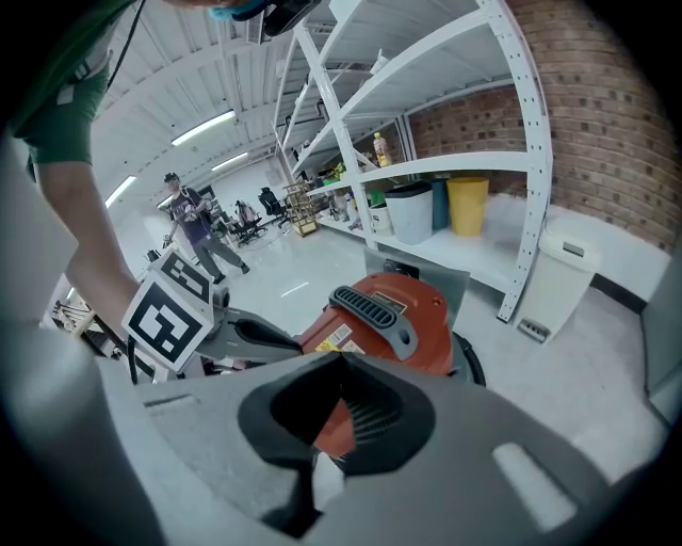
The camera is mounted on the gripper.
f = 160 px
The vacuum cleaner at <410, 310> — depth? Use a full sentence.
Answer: The depth of the vacuum cleaner at <410, 310> is 8.0 in.
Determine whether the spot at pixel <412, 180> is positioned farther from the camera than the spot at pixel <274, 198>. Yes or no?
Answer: No
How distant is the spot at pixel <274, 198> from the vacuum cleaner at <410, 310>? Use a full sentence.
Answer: The direct distance between the vacuum cleaner at <410, 310> and the spot at pixel <274, 198> works out to 183.3 in.
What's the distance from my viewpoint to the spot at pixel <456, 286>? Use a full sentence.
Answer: Measured from the camera, the spot at pixel <456, 286> is 11.1 in away.
